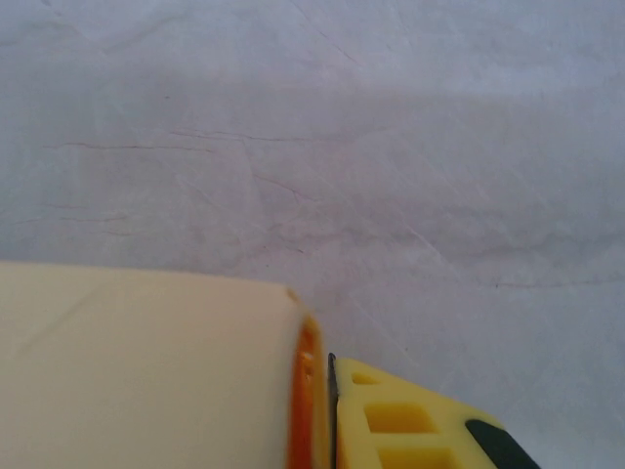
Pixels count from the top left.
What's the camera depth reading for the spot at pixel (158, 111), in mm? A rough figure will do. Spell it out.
one hundred sixty millimetres
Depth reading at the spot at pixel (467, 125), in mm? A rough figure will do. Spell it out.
one hundred fifty millimetres
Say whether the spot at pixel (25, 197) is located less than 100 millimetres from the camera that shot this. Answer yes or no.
no
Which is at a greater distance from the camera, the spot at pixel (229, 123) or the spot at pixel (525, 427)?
the spot at pixel (229, 123)
